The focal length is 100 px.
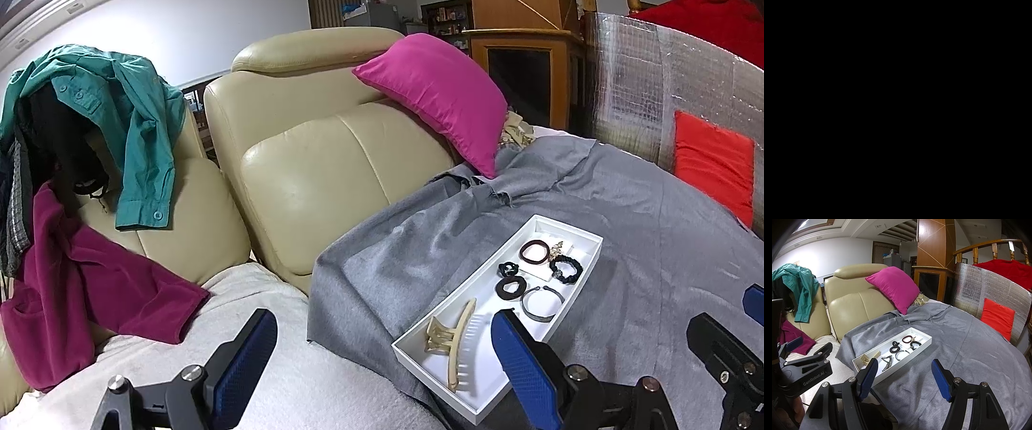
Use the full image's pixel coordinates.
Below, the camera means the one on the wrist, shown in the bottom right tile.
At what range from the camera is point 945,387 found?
0.270 ft

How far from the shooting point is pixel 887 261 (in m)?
3.545

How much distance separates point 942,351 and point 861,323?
497 millimetres

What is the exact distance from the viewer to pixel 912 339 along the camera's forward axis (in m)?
0.484

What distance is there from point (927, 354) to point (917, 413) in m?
0.252

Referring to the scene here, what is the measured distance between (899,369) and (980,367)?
37.5 cm

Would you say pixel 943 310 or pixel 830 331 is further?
pixel 943 310

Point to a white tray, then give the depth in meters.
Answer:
(919, 347), 0.401 meters

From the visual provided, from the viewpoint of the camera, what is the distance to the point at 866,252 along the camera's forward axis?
297.2 cm

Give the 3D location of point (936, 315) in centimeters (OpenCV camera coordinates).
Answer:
(25.9, -13.5, 74.3)

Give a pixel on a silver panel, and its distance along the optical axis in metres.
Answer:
(983,287), 0.741 metres

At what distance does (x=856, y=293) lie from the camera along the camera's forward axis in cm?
60.9

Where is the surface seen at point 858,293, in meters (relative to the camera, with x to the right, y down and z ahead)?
(-0.320, -0.277, 0.612)

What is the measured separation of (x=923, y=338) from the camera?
0.488 m

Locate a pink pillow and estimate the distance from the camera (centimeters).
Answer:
(893,287), 63.7 centimeters

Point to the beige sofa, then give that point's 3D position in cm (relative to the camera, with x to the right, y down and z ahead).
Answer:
(853, 303), at (-33.1, -19.4, 57.4)

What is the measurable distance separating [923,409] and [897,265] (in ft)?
15.477

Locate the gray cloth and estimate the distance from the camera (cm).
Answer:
[975,351], 43.8 cm

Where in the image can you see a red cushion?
(996, 318)

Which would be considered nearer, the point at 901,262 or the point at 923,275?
the point at 923,275

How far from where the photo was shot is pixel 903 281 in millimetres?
707

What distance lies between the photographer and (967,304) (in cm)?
98.3

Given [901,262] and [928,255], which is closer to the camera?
[928,255]
